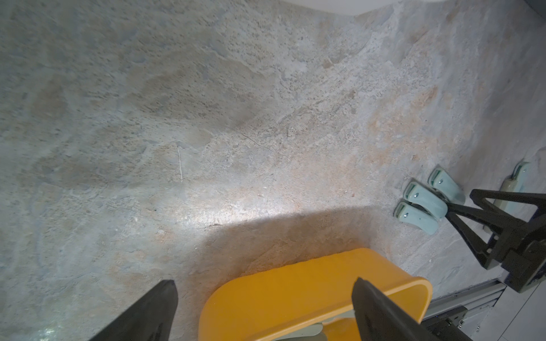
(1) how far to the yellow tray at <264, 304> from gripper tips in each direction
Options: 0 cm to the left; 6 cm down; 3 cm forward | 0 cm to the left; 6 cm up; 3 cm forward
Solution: 0 cm to the left; 6 cm down; 3 cm forward
